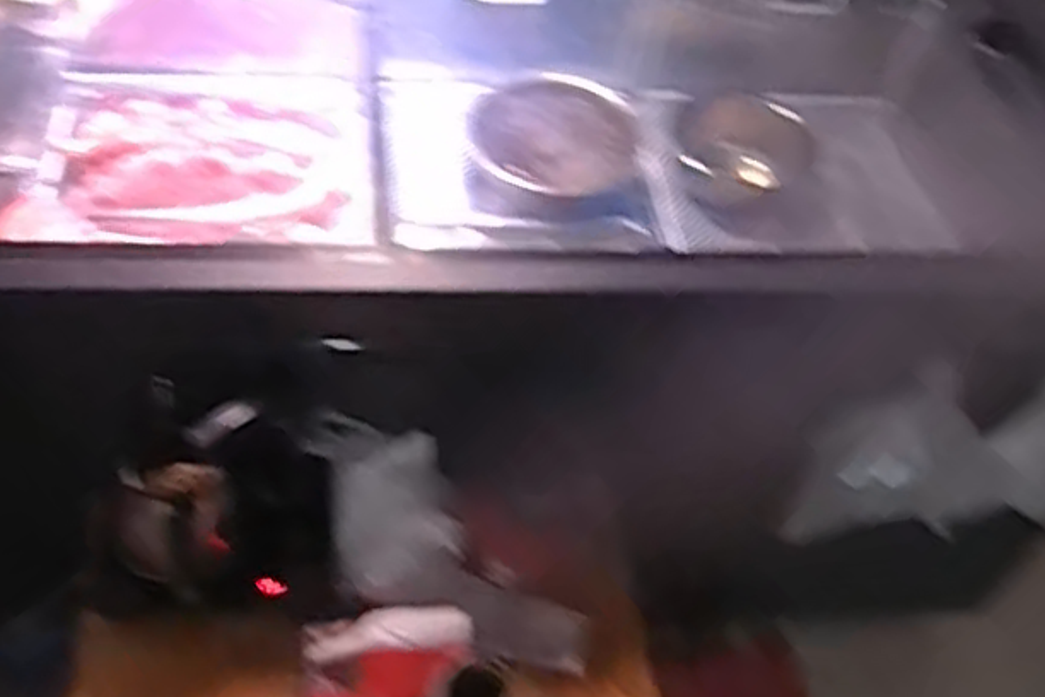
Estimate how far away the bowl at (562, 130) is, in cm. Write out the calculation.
Endpoints: (466, 134), (637, 134)
Real span: about 26.1 cm
Apparent span = 637 - 466 = 171 px
Focal length: about 1070 px
Depth = focal length * real span / apparent span = 1070 * 26.1 / 171 = 163.3 cm
